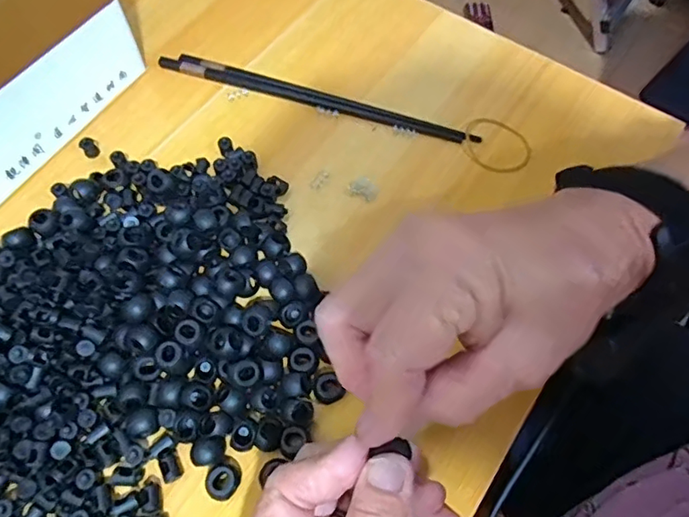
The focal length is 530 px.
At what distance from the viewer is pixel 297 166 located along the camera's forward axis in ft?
1.227

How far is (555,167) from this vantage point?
369 millimetres

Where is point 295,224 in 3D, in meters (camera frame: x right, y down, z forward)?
(-0.032, -0.023, 0.353)

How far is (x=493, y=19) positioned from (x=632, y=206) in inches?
44.62

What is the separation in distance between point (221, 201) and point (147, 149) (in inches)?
3.14

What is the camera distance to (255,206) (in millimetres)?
348

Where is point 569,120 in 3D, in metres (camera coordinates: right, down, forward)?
(0.167, -0.103, 0.394)

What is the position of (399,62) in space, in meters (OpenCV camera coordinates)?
(0.044, -0.156, 0.421)

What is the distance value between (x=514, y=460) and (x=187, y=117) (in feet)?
1.174

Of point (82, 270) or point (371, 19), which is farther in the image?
point (371, 19)

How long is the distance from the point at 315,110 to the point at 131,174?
5.41 inches

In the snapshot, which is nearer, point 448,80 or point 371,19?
point 448,80

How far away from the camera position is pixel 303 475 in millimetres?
220

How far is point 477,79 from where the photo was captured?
1.346 feet

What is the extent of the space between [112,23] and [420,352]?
1.062 feet

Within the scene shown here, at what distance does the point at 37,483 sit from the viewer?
269 mm

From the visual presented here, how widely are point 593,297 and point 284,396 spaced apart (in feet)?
0.544

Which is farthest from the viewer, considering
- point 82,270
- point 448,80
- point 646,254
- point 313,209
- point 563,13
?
point 563,13

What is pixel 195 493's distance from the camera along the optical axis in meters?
0.284

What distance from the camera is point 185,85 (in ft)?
1.332

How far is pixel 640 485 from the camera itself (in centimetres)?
31.7

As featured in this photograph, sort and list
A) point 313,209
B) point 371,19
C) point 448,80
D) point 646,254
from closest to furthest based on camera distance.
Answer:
point 646,254 < point 313,209 < point 448,80 < point 371,19

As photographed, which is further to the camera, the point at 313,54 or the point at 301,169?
the point at 313,54
